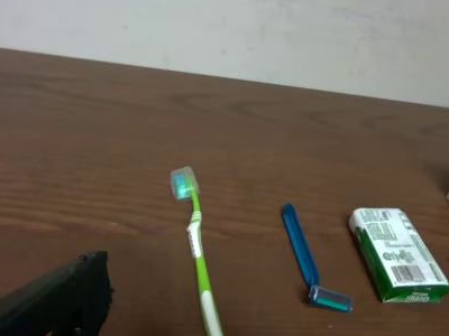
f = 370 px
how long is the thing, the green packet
About 8.8 cm.
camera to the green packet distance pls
About 29.0 cm.
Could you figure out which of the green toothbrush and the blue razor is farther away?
The green toothbrush.
